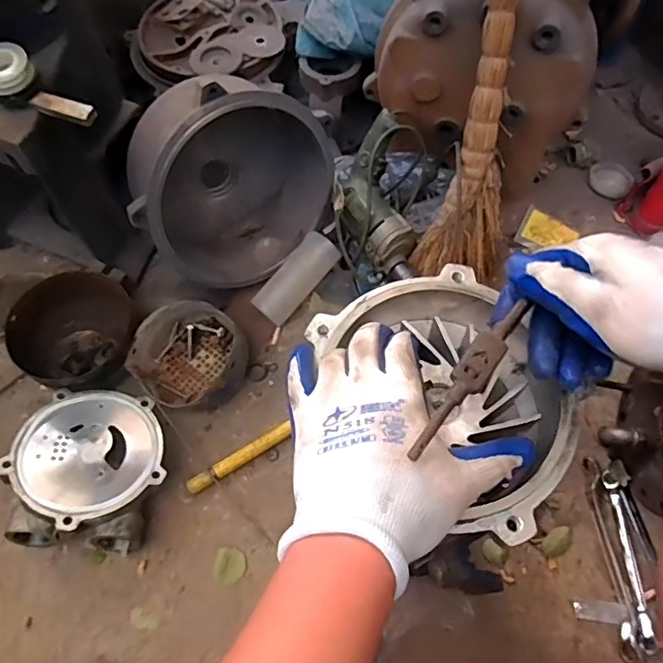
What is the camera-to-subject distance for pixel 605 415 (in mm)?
862

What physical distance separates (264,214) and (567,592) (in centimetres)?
77.6

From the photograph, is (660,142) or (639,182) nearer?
(639,182)

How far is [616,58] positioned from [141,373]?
48.56 inches

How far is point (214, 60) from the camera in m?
1.01

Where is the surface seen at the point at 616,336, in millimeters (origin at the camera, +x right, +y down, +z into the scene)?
(164, 3, 320)

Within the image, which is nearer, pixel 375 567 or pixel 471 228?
pixel 375 567

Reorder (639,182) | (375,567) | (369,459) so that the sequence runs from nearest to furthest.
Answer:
(375,567) < (369,459) < (639,182)

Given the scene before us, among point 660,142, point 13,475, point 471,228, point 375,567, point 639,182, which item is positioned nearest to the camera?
point 375,567

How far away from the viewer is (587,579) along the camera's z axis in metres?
0.76

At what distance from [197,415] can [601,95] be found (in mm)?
1069

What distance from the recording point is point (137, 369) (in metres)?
0.88

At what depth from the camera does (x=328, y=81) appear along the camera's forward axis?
3.359 feet

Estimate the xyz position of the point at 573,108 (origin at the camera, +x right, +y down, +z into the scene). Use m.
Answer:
(0.387, -0.357, 0.888)

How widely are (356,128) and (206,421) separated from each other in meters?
0.68

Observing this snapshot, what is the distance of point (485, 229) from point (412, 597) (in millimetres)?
546

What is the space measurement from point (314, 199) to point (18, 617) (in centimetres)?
81.0

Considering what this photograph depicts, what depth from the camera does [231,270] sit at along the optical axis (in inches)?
38.03

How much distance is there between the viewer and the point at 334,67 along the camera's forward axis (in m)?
1.08

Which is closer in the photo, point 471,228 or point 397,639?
point 397,639

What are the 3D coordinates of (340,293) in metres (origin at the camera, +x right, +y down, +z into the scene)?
(0.016, -0.066, 0.965)

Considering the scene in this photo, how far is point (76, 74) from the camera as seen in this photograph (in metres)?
0.74

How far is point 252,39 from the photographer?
41.25 inches
